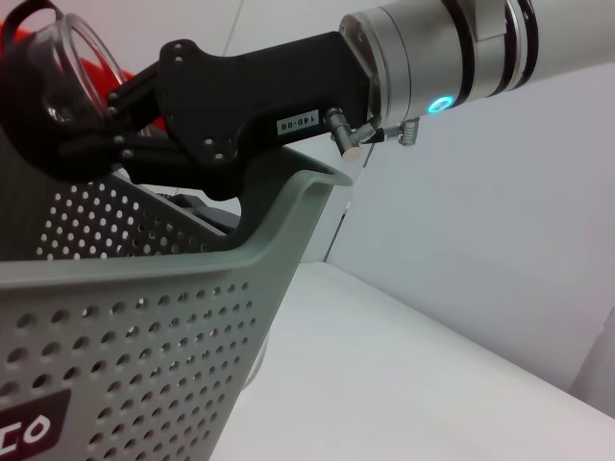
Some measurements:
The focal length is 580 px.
Which is the closer of the two, pixel column 526, row 184 or pixel column 60, row 348? Answer: Pixel column 60, row 348
Which is more close to camera, pixel column 70, row 331 or pixel column 470, row 267? Answer: Pixel column 70, row 331
How far from the camera would you say pixel column 578, row 250 is? No need to be exact. Answer: 0.78 m
between pixel column 543, row 268 and pixel column 214, row 79 which is further from camera Answer: Pixel column 543, row 268
Checking: how far is pixel column 470, row 267 from pixel column 70, row 331? No need to be exact. Answer: 0.74 m
How much is the distance from pixel column 60, row 348 to pixel column 214, row 79? No need to be exact. Answer: 0.14 m
Estimate how far pixel column 543, row 268 lies from pixel column 578, row 250 in the physical scene. No need to be exact. Answer: 0.05 m
